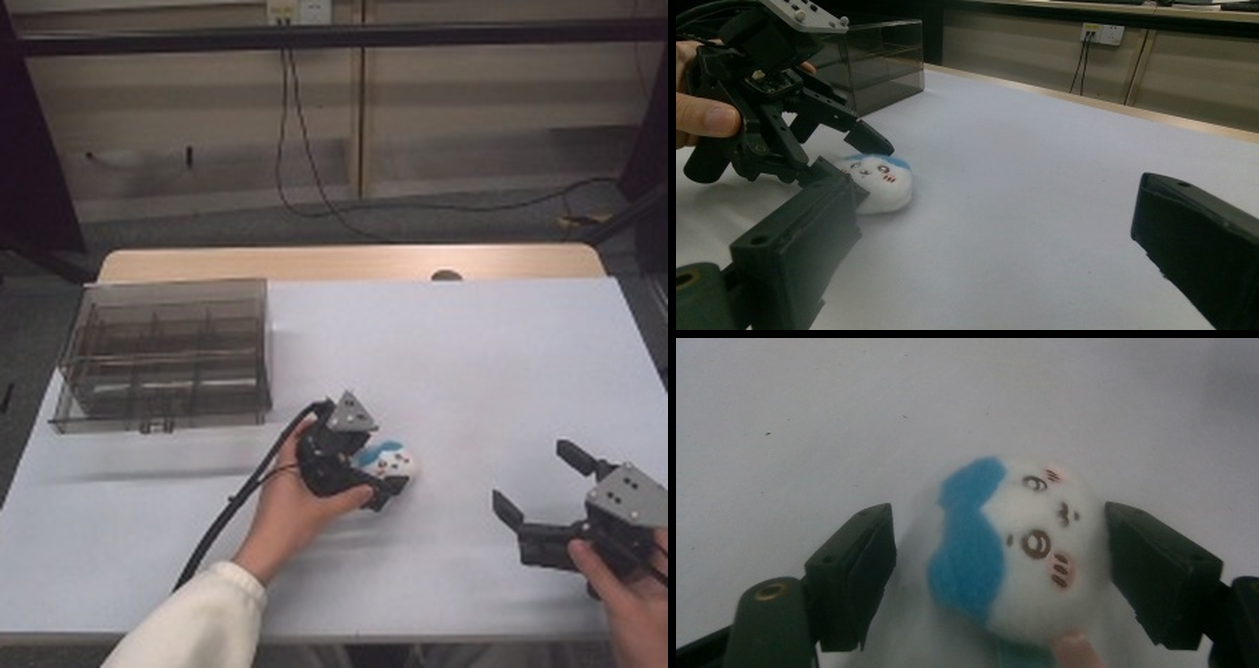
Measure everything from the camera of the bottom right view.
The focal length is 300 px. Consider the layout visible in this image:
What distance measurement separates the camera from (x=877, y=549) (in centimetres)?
7.9

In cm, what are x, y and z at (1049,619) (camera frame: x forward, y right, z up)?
(8.3, 2.3, -3.2)

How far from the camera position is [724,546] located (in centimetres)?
10.6

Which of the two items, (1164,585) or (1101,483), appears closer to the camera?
(1164,585)

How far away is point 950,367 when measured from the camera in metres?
0.170

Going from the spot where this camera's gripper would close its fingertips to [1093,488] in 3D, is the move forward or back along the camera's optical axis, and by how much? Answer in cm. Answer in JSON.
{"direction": "forward", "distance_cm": 2.2}

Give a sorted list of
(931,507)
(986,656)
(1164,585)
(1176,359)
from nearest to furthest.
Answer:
(1164,585), (986,656), (931,507), (1176,359)

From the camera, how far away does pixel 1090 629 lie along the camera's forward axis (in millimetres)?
103

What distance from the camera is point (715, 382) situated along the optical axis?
147mm

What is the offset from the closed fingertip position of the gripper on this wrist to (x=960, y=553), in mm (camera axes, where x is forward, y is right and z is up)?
(-27, -11, -7)

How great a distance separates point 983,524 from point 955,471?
5.0cm

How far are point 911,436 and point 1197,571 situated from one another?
11.8 centimetres

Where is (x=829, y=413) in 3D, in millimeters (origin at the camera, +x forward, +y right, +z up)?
(144, -67, 44)

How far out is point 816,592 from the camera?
64mm

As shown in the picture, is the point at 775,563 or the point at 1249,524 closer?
the point at 775,563

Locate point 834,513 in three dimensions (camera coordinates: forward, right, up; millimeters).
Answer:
(117, -52, -4)

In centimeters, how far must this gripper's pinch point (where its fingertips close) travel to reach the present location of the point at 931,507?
2.7

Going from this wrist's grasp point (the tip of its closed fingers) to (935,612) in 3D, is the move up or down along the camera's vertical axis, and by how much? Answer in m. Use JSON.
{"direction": "down", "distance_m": 0.030}

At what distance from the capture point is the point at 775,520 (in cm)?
11.3

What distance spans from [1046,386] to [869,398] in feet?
0.320

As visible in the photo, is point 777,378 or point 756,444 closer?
point 756,444

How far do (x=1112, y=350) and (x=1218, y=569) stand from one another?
181 millimetres

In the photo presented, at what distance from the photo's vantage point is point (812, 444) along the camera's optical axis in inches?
5.24

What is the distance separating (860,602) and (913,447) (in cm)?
8.4

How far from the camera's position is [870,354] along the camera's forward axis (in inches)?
6.68

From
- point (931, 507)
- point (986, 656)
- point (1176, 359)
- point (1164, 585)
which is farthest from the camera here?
point (1176, 359)

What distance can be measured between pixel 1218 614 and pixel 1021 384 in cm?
14.2
